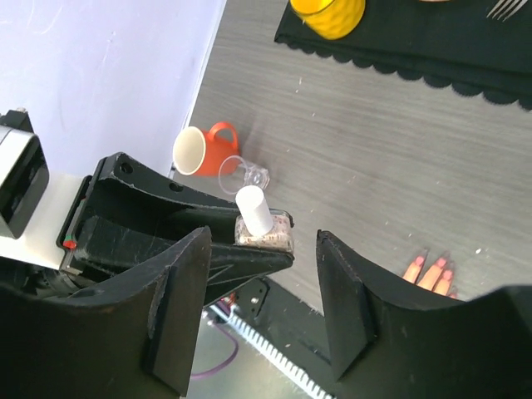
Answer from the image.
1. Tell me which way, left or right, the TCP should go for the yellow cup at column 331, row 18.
right
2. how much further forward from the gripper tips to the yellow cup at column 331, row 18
~0.400 metres
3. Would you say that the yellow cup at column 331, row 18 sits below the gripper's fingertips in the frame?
no
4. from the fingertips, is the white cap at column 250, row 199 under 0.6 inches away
no
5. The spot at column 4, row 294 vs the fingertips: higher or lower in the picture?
lower
